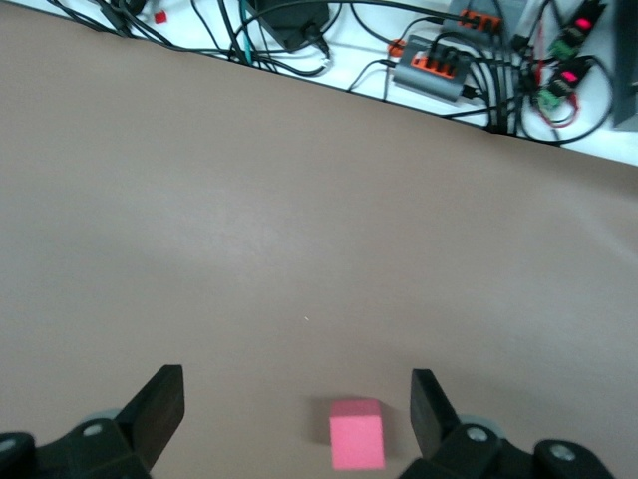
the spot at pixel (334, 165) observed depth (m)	0.536
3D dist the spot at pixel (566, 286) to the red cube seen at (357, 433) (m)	0.323
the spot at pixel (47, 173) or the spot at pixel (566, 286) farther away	spot at pixel (47, 173)
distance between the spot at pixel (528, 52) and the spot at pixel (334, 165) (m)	0.299
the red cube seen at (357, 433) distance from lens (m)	0.447
